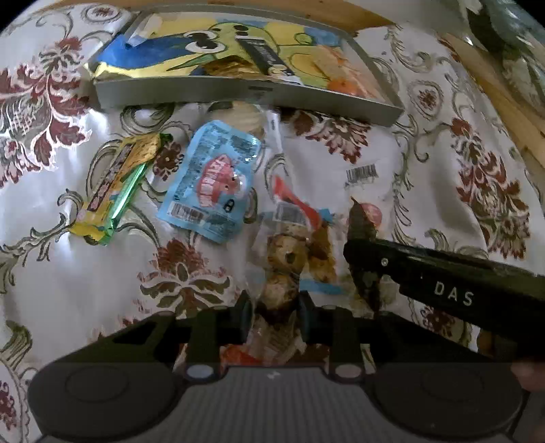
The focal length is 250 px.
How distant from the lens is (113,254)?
0.536ft

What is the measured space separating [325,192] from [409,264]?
0.147 m

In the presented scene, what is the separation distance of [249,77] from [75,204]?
20.0cm

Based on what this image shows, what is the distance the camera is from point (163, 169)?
19.1 cm

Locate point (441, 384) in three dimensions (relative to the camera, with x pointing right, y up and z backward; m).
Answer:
(0.043, -0.039, -0.046)

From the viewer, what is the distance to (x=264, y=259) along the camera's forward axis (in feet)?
0.488

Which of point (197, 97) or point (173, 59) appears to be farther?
point (173, 59)

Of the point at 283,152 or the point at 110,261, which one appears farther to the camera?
the point at 283,152

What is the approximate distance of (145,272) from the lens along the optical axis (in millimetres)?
167

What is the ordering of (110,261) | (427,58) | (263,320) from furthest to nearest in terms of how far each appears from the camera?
(427,58) > (110,261) > (263,320)

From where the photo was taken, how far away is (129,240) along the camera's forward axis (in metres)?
0.170

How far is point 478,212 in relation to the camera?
23.5 centimetres

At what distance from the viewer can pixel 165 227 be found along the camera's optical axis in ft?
0.590

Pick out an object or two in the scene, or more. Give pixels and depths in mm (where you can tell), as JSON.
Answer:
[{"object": "yellow bar", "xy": [119, 186], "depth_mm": 171}, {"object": "dark wrapper", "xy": [360, 221], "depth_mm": 187}, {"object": "clear cookie bag", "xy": [289, 262]}, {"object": "blue pouch", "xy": [214, 184], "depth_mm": 188}, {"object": "floral cloth", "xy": [425, 176], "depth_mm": 274}, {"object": "grey tray", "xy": [238, 92], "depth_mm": 211}]

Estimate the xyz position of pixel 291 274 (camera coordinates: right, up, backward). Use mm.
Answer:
(9, -22, -143)

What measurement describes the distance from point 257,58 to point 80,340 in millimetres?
344

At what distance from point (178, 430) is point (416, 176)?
0.336 meters

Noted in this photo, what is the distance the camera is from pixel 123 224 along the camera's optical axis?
6.70 inches
